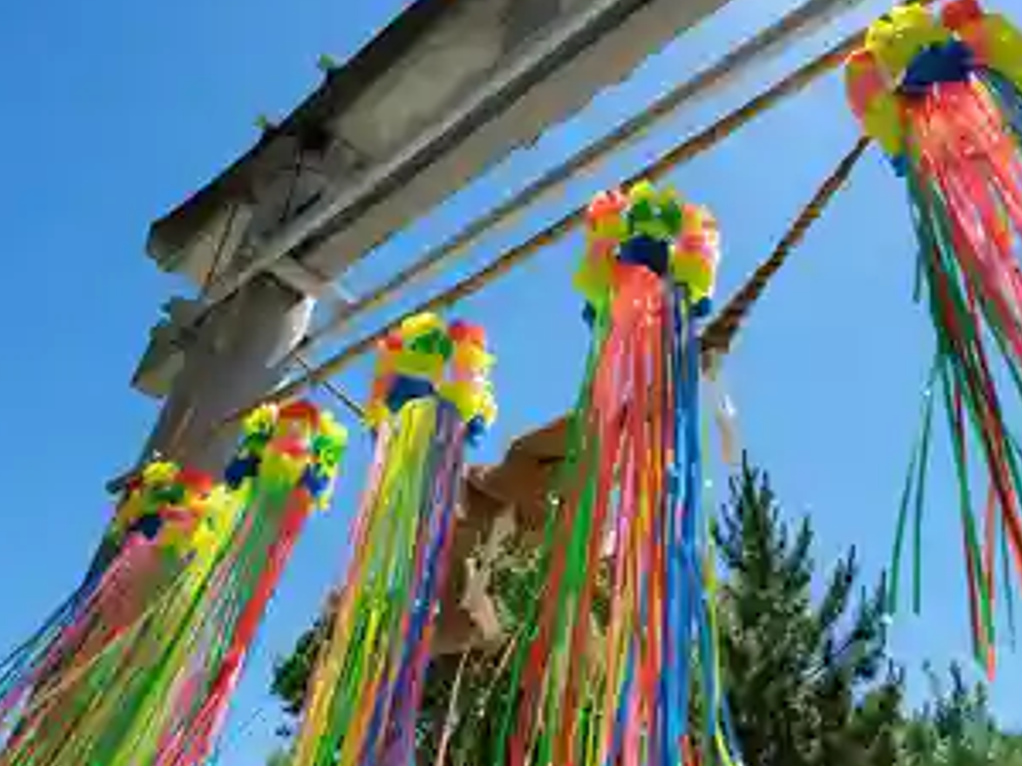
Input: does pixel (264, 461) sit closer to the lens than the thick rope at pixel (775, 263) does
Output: No.
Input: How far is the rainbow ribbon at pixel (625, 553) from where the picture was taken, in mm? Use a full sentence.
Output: From the lens, the rainbow ribbon at pixel (625, 553) is about 2864 millimeters away.
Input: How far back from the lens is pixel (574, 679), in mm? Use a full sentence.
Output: Measured from the camera, pixel (574, 679) is 2729 millimeters away.
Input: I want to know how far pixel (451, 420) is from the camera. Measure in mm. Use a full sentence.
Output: The estimated depth of pixel (451, 420) from the camera is 3645 millimeters.
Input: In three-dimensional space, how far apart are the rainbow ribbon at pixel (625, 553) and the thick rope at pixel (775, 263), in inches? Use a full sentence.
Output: From the rainbow ribbon at pixel (625, 553) to the thick rope at pixel (775, 263) it is 28.4 inches.
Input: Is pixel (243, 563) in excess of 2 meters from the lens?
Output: Yes.
